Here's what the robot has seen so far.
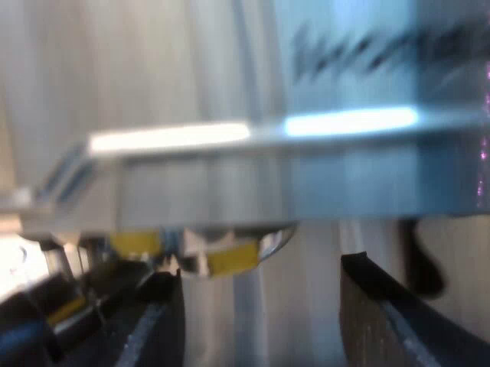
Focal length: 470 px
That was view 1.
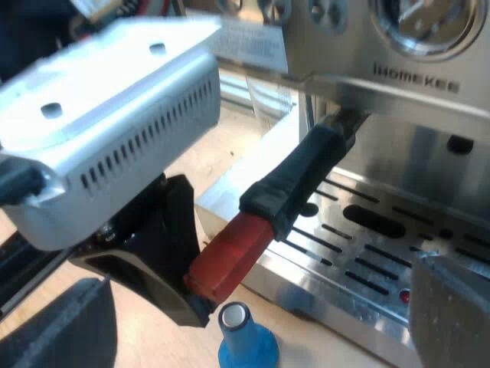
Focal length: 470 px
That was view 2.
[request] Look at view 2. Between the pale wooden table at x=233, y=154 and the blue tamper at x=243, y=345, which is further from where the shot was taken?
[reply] pale wooden table
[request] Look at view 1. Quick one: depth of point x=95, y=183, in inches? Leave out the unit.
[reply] 3.2
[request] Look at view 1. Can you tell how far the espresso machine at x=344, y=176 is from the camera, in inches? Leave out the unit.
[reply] 3.0
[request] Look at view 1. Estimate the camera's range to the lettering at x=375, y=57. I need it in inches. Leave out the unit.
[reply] 2.7
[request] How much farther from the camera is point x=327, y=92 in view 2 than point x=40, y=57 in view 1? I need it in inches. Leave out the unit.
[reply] 6.7
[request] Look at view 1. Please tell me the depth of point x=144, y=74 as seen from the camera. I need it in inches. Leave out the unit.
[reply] 2.9
